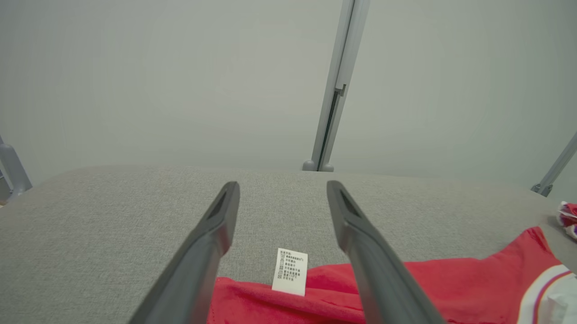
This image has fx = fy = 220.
- Between the label @ (x=290, y=272) and the spot at (x=331, y=120), which is nearer the lens?
- the label @ (x=290, y=272)
- What distance is the spot at (x=350, y=37) from the camera at?
- 23.7 inches
- Which has the lower depth value, the spot at (x=168, y=12) or the spot at (x=113, y=136)?
- the spot at (x=168, y=12)
- Estimate the distance between the camera and the spot at (x=189, y=216).
- 11.1 inches
